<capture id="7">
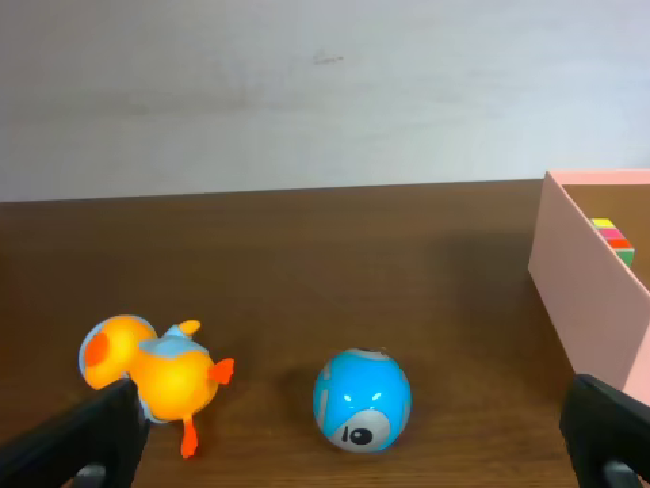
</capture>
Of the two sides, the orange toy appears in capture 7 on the left.
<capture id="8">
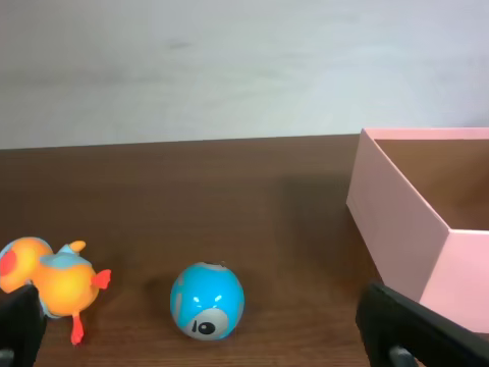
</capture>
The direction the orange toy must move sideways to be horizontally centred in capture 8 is right.
